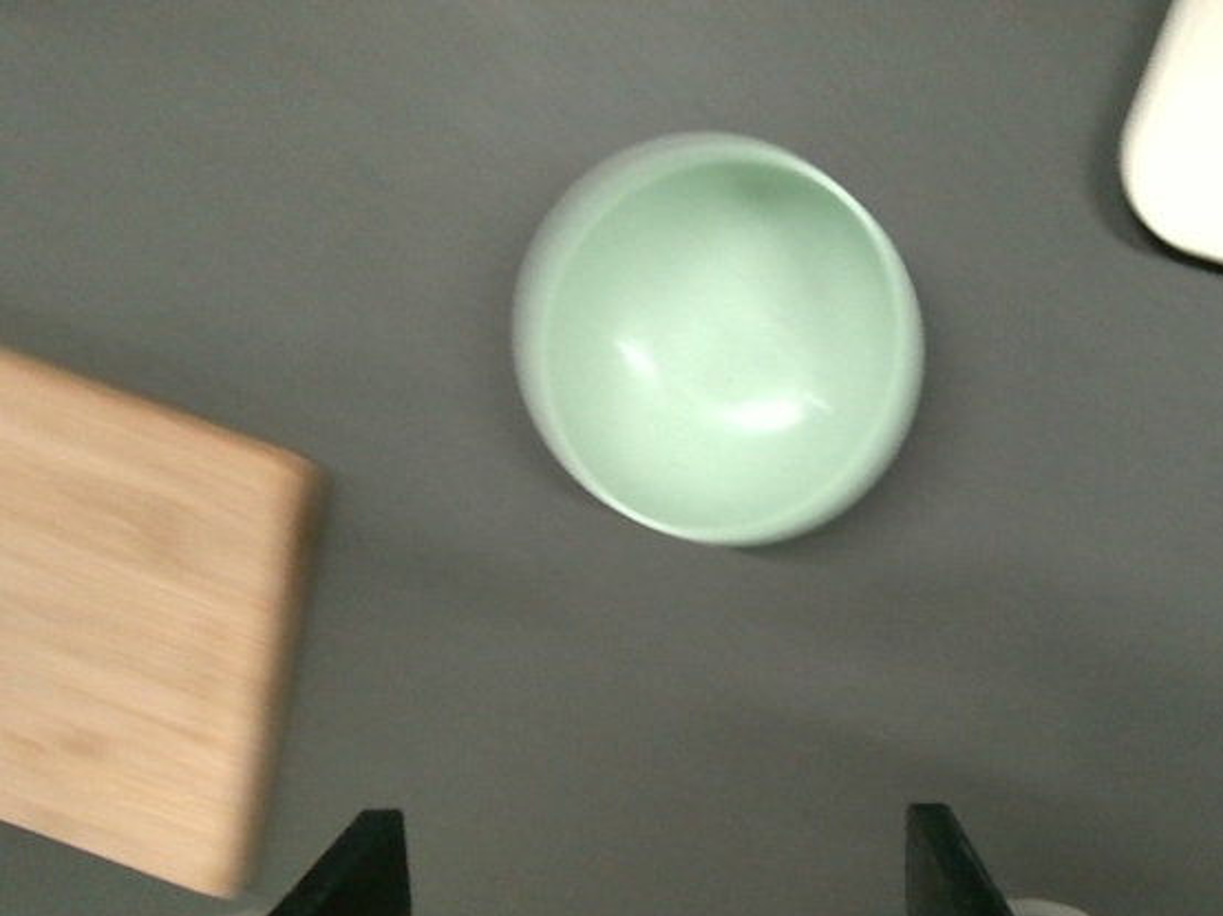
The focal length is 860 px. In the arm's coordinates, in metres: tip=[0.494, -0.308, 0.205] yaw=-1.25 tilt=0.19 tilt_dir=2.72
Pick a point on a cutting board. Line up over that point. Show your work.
Cutting board: pixel (155, 528)
Where the gripper would land: (752, 569)
Gap right in the image: about -0.270 m
Gap up in the image: about 0.020 m
Image right, in the arm's axes = (cos(yaw), sin(yaw)) = (cos(-1.25), sin(-1.25)) = (0.315, -0.949)
Image up, in the arm's axes = (-sin(yaw), cos(yaw)) = (0.949, 0.315)
Move = gap right * image right + gap up * image up = -0.270 * (0.315, -0.949) + 0.020 * (0.949, 0.315) = (-0.066, 0.263) m
Goal = tip + move = (0.494, -0.308) + (-0.066, 0.263) = (0.428, -0.045) m
Length of the move = sqrt((-0.066)^2 + 0.263^2) = 0.271 m
Lined up to begin with (within 0.02 m)? 0.271 >= 0.02, so no
